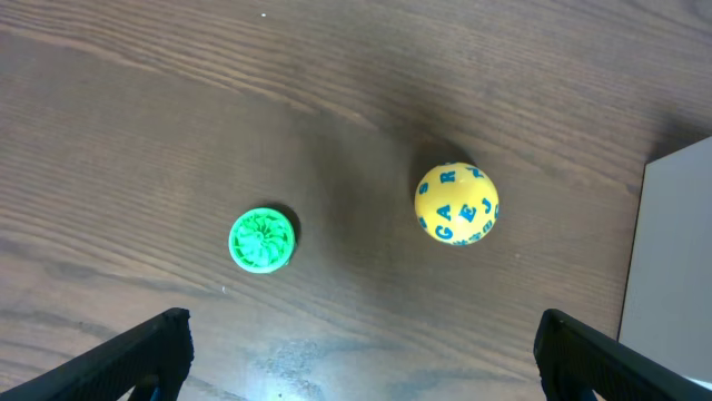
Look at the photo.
If the yellow lettered ball were nudged slightly to the left in the image, would the gap between it and the green disc toy in the photo shrink?
=> Yes.
Were the yellow lettered ball and the green disc toy swapped, would the camera then see the green disc toy to the right or left of the yellow lettered ball?
=> Right.
